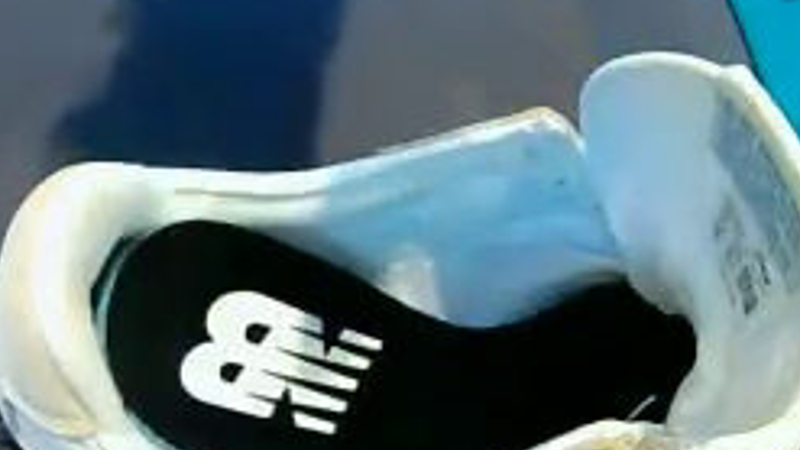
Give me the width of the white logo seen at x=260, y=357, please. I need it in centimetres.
roughly 2.7 centimetres
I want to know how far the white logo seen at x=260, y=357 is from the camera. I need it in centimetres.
roughly 15.3 centimetres
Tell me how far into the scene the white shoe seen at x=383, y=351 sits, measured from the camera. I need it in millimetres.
roughly 174 millimetres
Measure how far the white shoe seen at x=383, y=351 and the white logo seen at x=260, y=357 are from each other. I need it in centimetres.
roughly 3.6 centimetres
